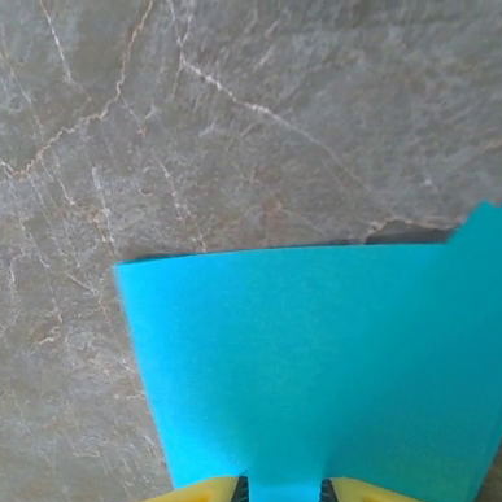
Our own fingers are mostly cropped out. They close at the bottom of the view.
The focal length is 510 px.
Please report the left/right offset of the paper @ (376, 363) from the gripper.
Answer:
13 millimeters right
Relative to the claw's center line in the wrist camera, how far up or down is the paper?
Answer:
32 millimeters up
